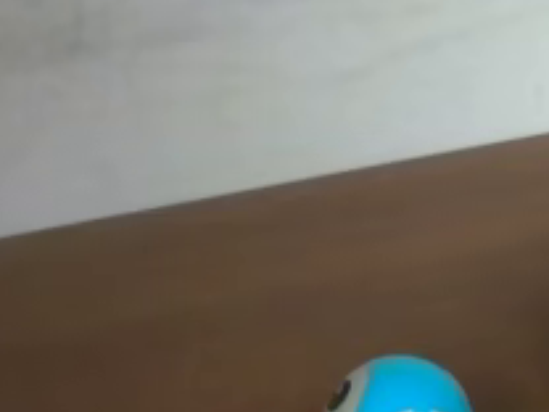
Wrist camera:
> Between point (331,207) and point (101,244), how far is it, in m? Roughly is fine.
approx. 0.16 metres
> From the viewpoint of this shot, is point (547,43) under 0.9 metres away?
yes
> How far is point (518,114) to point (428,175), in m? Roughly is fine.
approx. 0.09 metres
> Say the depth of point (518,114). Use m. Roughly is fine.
approx. 0.62 metres
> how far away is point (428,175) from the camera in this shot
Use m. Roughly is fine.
approx. 0.60 metres
